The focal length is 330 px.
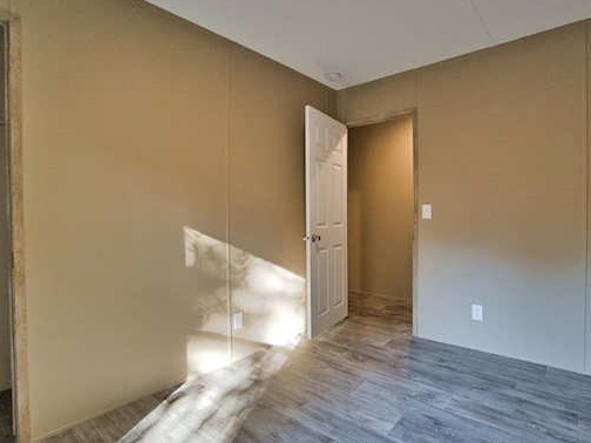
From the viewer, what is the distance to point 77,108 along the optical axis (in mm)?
1861

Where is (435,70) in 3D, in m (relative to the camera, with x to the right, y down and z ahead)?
(1.21, -1.29, 2.80)

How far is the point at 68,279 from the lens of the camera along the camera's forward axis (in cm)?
183

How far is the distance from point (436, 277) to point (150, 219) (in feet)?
7.51

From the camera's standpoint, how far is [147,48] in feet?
6.96

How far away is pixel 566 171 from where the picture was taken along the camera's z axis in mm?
2182

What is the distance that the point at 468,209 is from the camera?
264 cm

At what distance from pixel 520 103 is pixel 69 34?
289cm

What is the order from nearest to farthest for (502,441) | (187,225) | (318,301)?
1. (502,441)
2. (187,225)
3. (318,301)

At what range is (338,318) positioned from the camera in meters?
3.36

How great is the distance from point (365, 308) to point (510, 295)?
1.74 meters

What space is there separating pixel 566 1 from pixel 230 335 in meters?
3.09

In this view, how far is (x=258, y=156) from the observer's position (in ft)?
8.99

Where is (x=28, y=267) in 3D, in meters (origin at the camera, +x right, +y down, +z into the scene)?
(-1.28, 0.23, 1.71)

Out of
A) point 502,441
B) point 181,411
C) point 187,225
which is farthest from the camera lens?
point 187,225

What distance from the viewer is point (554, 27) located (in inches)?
85.0

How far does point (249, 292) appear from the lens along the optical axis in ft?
8.72

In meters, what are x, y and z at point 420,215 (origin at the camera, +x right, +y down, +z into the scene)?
(1.13, -0.05, 2.92)

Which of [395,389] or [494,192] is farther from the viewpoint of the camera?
[494,192]

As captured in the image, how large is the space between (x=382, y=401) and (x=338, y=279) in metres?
1.49

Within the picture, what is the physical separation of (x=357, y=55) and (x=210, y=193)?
1597 millimetres

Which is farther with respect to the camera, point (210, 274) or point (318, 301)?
point (318, 301)

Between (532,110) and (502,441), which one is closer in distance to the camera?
(502,441)
